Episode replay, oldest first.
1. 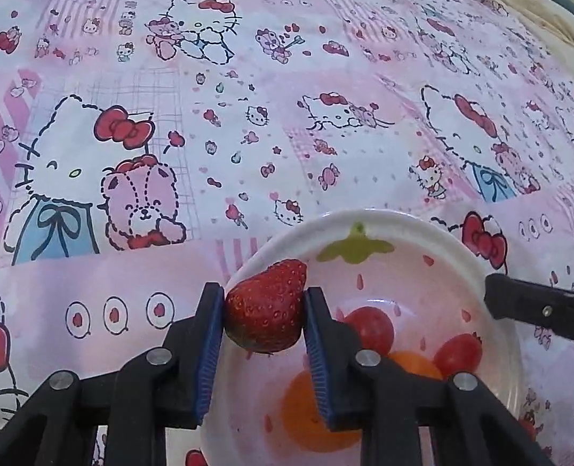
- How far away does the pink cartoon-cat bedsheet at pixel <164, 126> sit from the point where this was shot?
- Close to 19.7 centimeters.
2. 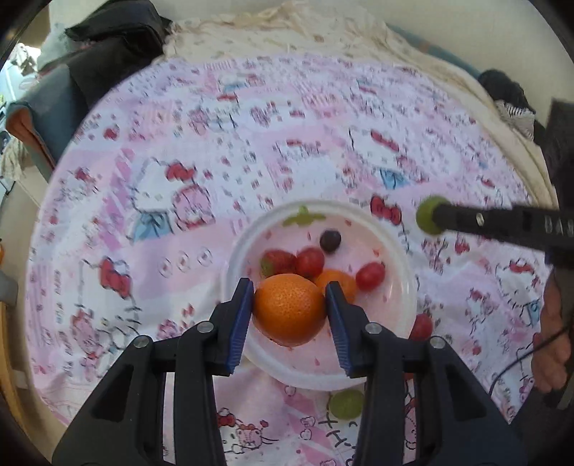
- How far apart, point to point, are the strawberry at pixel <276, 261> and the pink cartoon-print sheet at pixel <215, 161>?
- Roughly 16.3 centimeters in a straight line.
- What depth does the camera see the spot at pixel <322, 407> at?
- I'd estimate 15.6 centimeters.
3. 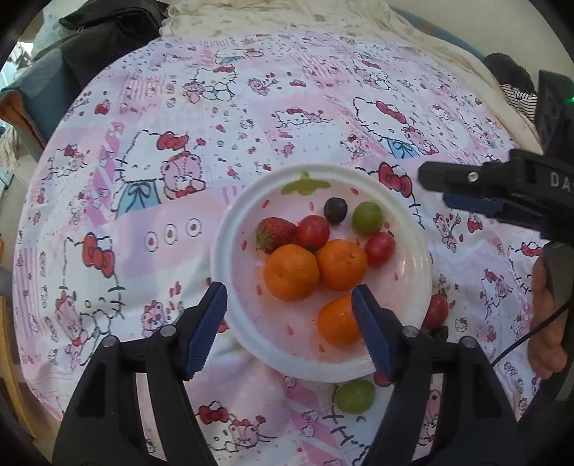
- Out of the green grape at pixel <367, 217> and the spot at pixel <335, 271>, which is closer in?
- The nearer one is the spot at pixel <335, 271>.
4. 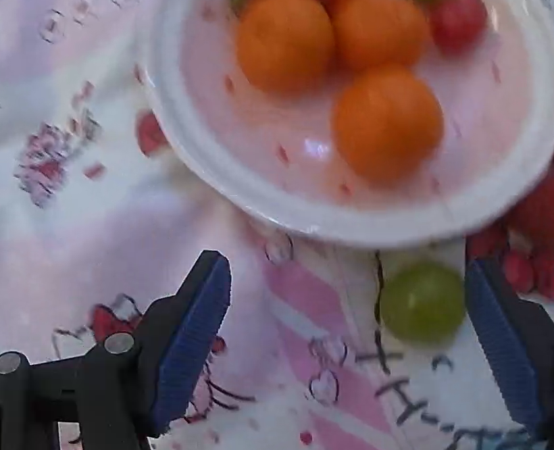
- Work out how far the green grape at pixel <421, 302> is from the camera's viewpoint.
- 13.7 centimeters or so.
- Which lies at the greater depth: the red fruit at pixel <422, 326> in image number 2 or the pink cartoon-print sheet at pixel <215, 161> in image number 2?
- The pink cartoon-print sheet is further.
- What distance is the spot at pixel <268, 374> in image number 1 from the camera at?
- Roughly 15.5 centimeters from the viewpoint.
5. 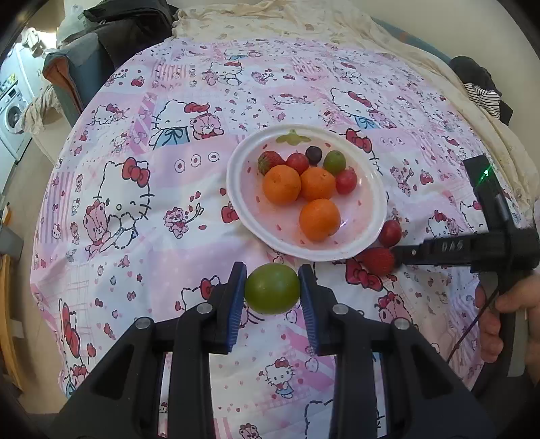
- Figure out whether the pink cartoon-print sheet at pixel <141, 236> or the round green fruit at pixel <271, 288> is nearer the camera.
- The closer one is the round green fruit.
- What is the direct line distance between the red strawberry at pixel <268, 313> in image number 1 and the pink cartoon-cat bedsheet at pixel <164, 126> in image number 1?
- I get 15.0 centimeters.
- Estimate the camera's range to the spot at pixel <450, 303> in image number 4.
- It's roughly 13.6 centimeters from the lens.
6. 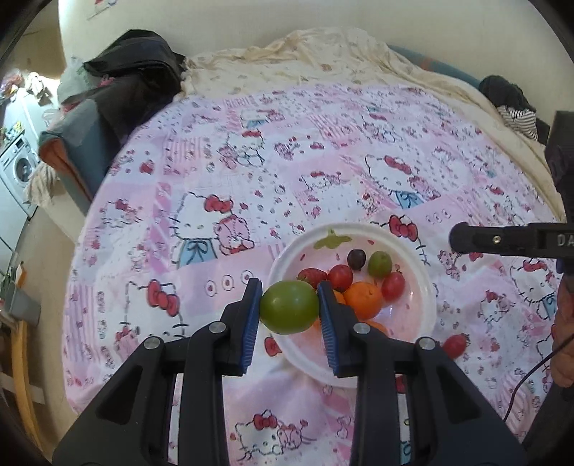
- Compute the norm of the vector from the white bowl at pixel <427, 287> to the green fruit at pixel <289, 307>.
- That's roughly 21.0 centimeters.
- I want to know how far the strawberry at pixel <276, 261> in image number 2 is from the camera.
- Roughly 20.0 centimeters from the viewpoint.
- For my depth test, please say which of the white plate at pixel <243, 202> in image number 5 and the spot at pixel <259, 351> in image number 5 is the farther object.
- The farther one is the white plate at pixel <243, 202> in image number 5.
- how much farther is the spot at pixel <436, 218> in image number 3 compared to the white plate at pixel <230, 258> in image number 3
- by 5.2 centimeters
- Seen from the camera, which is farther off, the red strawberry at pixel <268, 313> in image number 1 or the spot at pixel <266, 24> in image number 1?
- the spot at pixel <266, 24> in image number 1
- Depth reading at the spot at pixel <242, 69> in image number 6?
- Depth: 86.5 centimeters.
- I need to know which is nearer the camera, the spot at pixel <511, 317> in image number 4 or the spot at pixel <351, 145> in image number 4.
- The spot at pixel <511, 317> in image number 4 is closest.
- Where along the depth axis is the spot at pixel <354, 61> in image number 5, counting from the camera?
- 49.8 centimeters.
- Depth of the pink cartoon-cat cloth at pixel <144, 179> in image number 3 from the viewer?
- About 18.3 centimeters.
